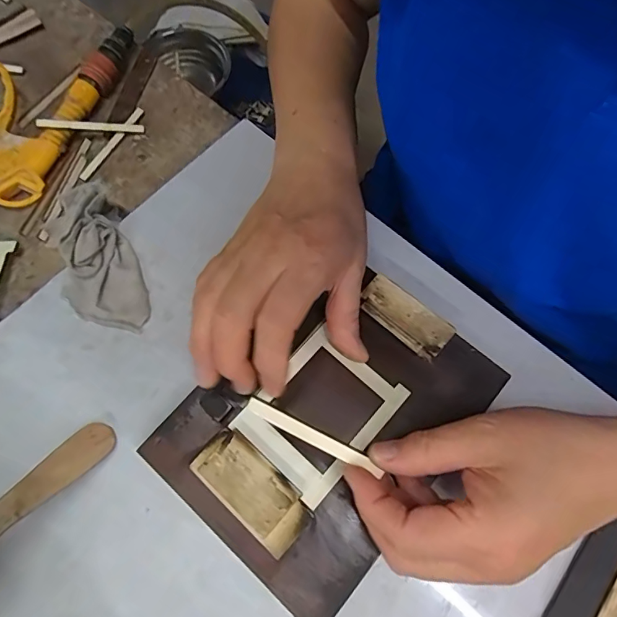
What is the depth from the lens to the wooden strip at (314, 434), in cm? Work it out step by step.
Opposite edges: (247, 403), (384, 474)
Actual size parallel to the image plane ≈ 8.1 cm
Size in pixels = sqrt((384 - 247)^2 + (474 - 403)^2) = 154 px
Focal length ≈ 460 px
Depth = focal length * actual size / size in pixels = 460 * 8.1 / 154 = 24.2 cm
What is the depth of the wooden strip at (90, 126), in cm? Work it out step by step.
Opposite edges: (35, 123), (144, 129)
Actual size parallel to the image plane ≈ 9.0 cm
Size in pixels = sqrt((144 - 35)^2 + (129 - 123)^2) = 109 px
Depth = focal length * actual size / size in pixels = 460 * 9.0 / 109 = 38.0 cm
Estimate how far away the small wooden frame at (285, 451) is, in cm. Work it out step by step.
Opposite edges: (403, 385), (304, 504)
Actual size parallel to the image plane ≈ 9.6 cm
Size in pixels = sqrt((403 - 304)^2 + (504 - 385)^2) = 155 px
Depth = focal length * actual size / size in pixels = 460 * 9.6 / 155 = 28.5 cm
